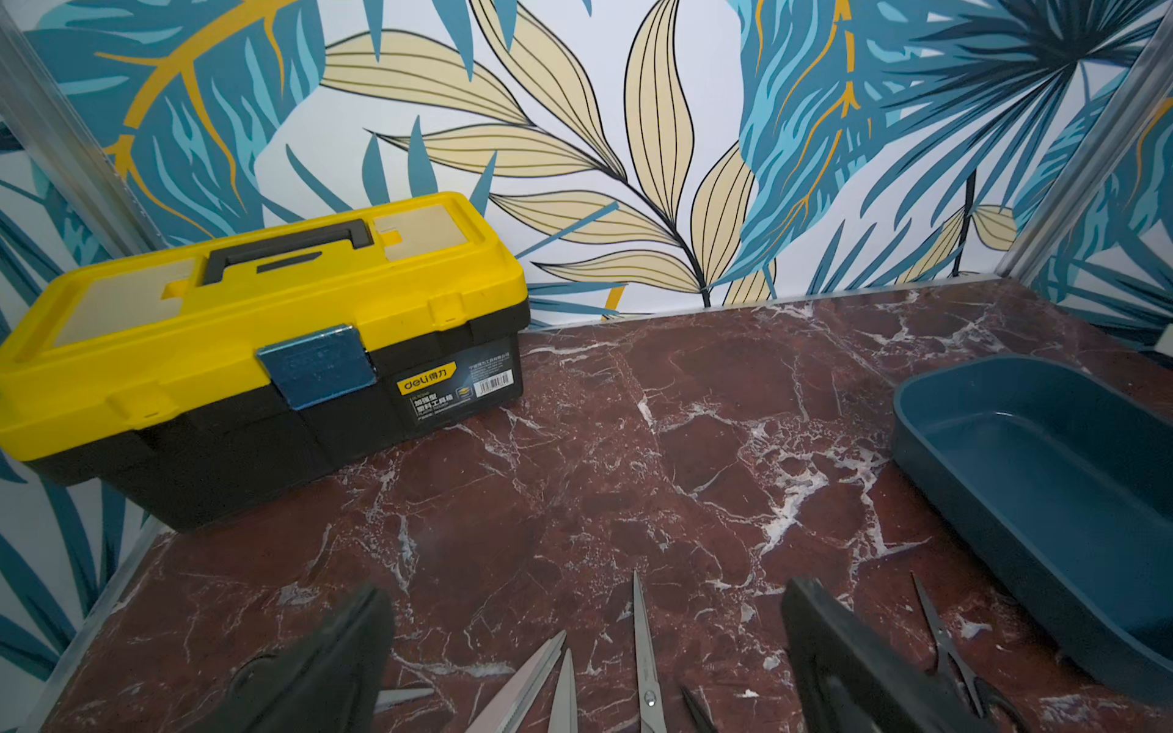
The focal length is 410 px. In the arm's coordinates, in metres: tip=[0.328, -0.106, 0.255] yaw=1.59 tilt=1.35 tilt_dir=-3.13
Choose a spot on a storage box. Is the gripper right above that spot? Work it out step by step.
Storage box: pixel (205, 372)
Spot straight below the gripper: below the picture
Gap right in the picture ≈ -0.259 m
Gap up in the picture ≈ 0.173 m
Picture right, in the arm's axes = (cos(yaw), sin(yaw)) = (cos(1.59), sin(1.59)) = (-0.019, 1.000)
Picture up, in the arm's axes = (-sin(yaw), cos(yaw)) = (-1.000, -0.019)
Move = gap right × picture right + gap up × picture up = -0.259 × (-0.019, 1.000) + 0.173 × (-1.000, -0.019) = (-0.168, -0.262) m
Goal = tip + move = (0.328, -0.106) + (-0.168, -0.262) = (0.160, -0.368) m
Length of the move = √((-0.168)² + (-0.262)²) = 0.311 m
Lined up (within 0.02 m)? 0.311 ≥ 0.02, so no
